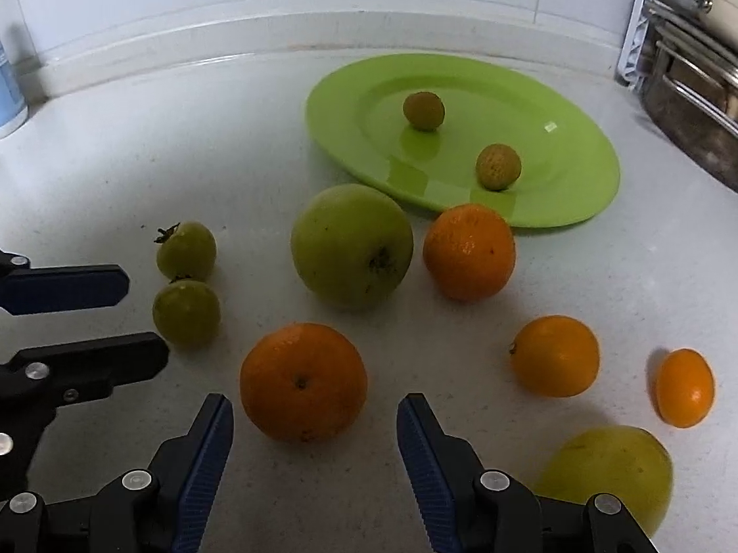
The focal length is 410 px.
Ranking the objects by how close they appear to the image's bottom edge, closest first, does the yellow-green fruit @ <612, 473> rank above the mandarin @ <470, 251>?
yes
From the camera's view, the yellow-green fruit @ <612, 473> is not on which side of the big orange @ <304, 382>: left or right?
left
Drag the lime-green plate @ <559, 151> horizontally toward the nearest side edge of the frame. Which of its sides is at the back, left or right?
left
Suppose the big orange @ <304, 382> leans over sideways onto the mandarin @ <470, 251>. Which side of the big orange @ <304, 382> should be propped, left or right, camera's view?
right
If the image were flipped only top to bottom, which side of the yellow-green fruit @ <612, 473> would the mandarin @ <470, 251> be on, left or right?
left
